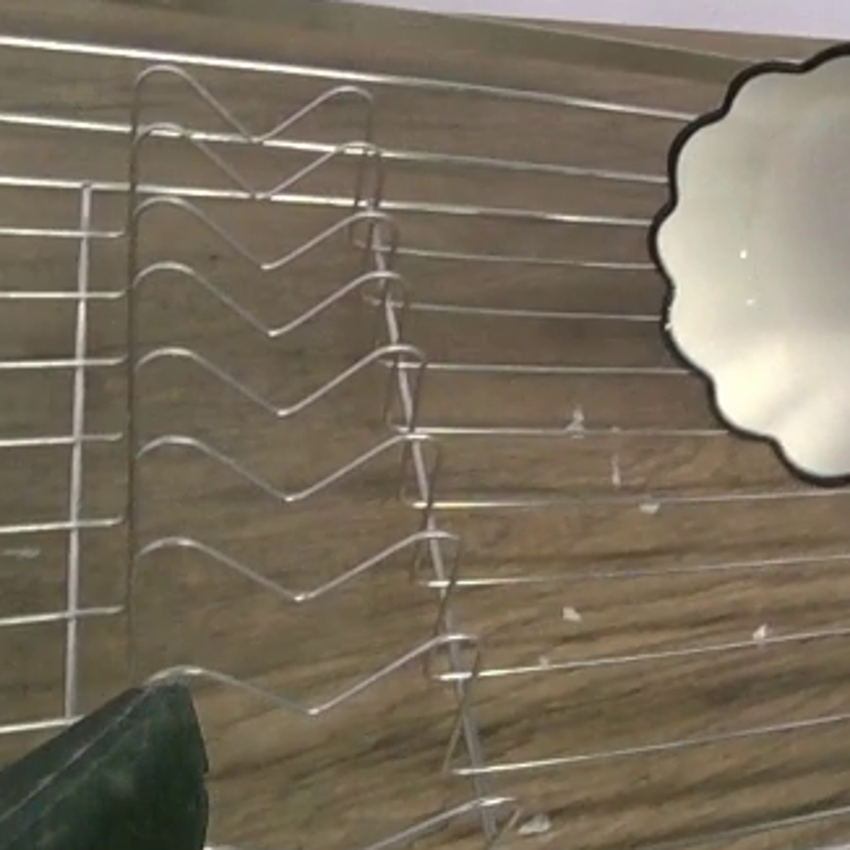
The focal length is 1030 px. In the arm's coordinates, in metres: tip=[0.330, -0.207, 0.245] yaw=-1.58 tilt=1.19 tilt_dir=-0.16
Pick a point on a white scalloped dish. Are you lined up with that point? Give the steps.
White scalloped dish: pixel (833, 329)
Where the gripper would land if it went straight down: below the picture
Error right in the picture: about 0.127 m
Error up in the picture: about 0.192 m
Picture right, in the arm's axes = (cos(yaw), sin(yaw)) = (cos(-1.58), sin(-1.58)) = (-0.009, -1.000)
Picture up, in the arm's axes = (-sin(yaw), cos(yaw)) = (1.000, -0.009)
Move = error right * picture right + error up * picture up = 0.127 * (-0.009, -1.000) + 0.192 * (1.000, -0.009) = (0.191, -0.129) m
Target = tip + move = (0.330, -0.207) + (0.191, -0.129) = (0.521, -0.336) m
Length of the move = sqrt(0.191^2 + (-0.129)^2) = 0.230 m
Lined up (within 0.02 m)? 0.230 >= 0.02, so no
